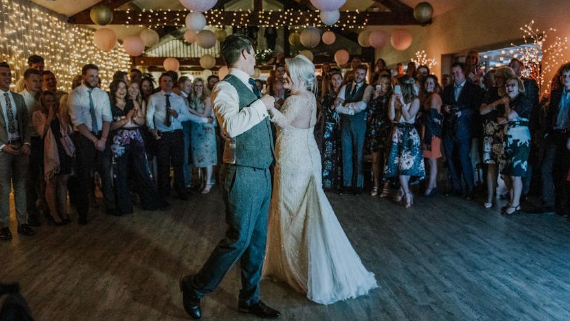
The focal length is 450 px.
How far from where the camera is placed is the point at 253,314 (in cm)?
258

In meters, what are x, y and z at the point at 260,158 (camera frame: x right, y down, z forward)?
(-0.12, -0.01, 2.30)

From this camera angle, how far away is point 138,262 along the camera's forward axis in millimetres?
3496

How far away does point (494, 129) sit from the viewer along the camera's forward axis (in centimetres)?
488

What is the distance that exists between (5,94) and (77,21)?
669 cm

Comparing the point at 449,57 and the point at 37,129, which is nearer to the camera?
the point at 37,129

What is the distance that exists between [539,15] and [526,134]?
132 inches

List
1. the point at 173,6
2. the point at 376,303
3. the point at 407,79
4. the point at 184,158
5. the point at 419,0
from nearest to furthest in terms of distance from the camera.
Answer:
the point at 376,303 < the point at 407,79 < the point at 184,158 < the point at 419,0 < the point at 173,6

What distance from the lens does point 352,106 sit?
5.50 metres

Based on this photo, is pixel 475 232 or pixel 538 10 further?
pixel 538 10

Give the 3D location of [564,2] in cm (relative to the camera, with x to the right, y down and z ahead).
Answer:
(399, -226, 625)

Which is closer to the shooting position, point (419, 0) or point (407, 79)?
point (407, 79)

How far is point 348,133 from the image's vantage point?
5.80 meters

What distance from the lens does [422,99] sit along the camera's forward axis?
552 cm

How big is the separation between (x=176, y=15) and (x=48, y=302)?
332 inches

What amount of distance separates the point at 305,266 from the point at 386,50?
39.4 ft

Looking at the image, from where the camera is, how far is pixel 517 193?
4.62 meters

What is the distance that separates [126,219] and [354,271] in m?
2.92

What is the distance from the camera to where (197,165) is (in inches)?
239

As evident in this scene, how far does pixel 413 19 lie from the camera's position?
10.4 meters

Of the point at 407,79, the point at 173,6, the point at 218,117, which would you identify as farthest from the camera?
the point at 173,6

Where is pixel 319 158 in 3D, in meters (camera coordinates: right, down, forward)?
(0.23, -0.02, 2.99)

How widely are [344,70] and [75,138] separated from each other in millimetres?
12022
